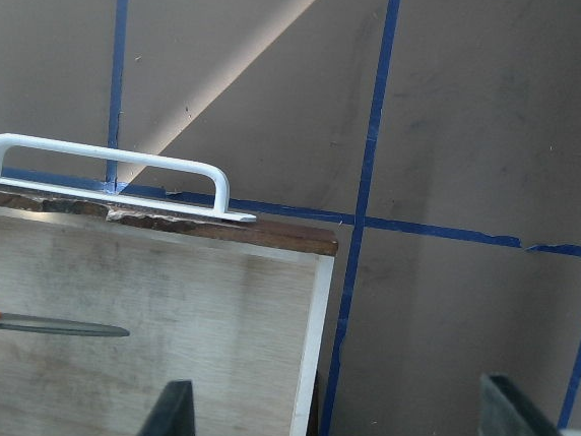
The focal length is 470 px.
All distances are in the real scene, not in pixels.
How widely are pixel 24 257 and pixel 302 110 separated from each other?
0.843 ft

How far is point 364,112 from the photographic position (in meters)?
0.427

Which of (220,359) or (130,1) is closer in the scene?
(220,359)

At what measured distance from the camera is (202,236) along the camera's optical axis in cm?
28.1

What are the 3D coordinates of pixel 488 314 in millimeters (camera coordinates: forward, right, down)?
(453, 191, 93)

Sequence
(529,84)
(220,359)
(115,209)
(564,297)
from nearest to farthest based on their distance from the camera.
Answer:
(115,209) → (220,359) → (529,84) → (564,297)

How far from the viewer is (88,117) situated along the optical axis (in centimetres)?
44.8

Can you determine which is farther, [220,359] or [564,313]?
[564,313]

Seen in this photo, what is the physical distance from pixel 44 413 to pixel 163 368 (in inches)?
3.98

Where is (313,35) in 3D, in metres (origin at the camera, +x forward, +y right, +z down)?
(0.418, 0.020, -0.162)

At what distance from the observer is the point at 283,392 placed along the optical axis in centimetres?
35.5

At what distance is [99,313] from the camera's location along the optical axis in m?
0.356

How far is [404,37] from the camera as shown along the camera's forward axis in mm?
413

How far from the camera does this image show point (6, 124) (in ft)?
1.493

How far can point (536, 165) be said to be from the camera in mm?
425

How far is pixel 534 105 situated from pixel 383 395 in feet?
1.025

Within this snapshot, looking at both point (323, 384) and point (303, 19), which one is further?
point (323, 384)

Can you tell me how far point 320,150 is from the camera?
437mm

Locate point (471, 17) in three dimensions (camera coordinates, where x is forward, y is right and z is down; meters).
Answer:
(0.406, 0.157, -0.174)

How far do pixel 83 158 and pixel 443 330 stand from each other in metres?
0.386

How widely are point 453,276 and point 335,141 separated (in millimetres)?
171

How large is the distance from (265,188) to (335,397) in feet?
0.740

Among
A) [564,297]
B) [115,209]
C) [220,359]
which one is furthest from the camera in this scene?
[564,297]
